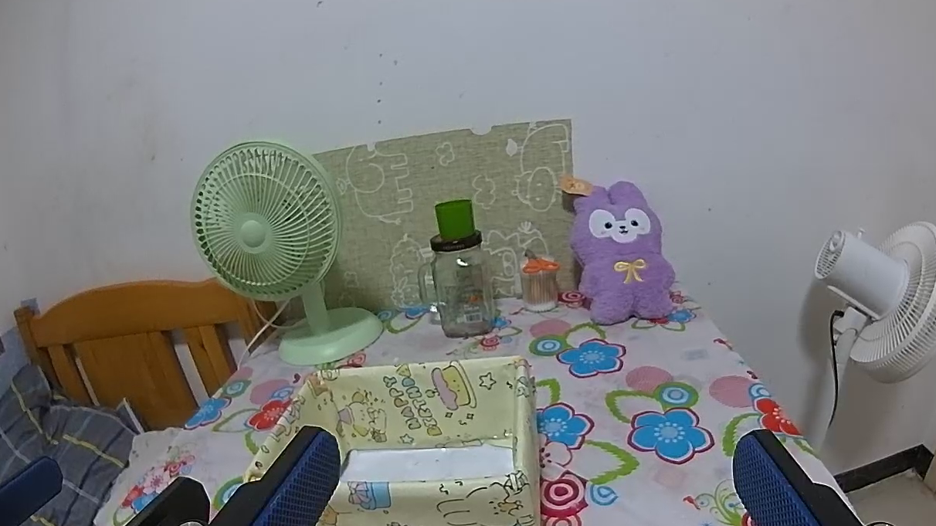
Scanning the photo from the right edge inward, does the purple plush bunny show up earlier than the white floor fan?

no

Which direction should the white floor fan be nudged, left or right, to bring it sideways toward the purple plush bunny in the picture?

left

